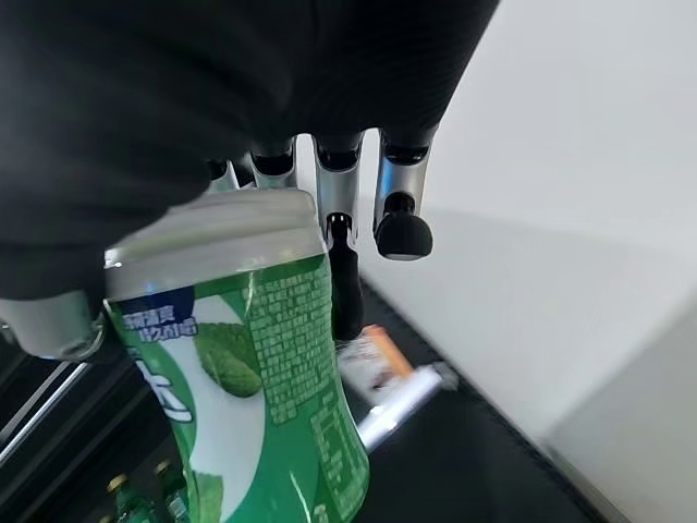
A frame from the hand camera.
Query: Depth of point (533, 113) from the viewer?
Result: 17.7 inches
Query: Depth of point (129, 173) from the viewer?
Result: 2.0 inches
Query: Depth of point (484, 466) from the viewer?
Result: 23.6 inches
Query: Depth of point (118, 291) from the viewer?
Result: 2.9 inches
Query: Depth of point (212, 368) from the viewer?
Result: 3.1 inches
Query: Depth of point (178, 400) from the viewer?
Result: 3.2 inches
